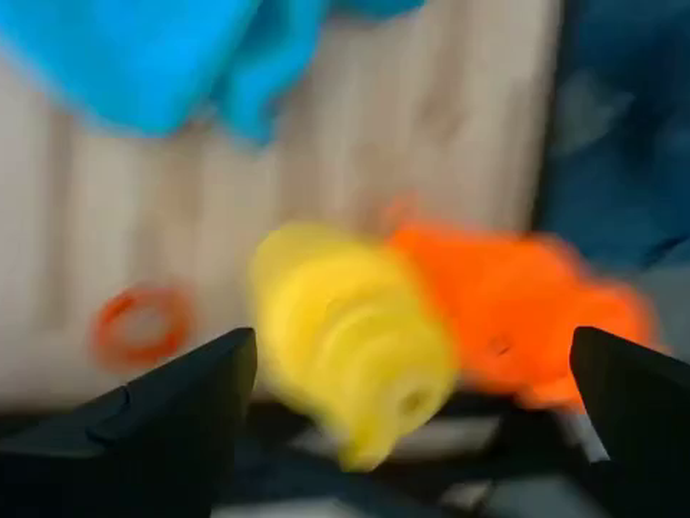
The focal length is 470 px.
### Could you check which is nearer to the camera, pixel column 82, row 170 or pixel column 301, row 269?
The nearer to the camera, of pixel column 82, row 170 and pixel column 301, row 269, is pixel column 301, row 269.

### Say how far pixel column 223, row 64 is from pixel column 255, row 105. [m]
Straight-line distance, pixel column 223, row 64 to pixel column 255, row 105: 0.027 metres.

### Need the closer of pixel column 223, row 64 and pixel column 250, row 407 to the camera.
The nearer to the camera, of pixel column 223, row 64 and pixel column 250, row 407, is pixel column 223, row 64.

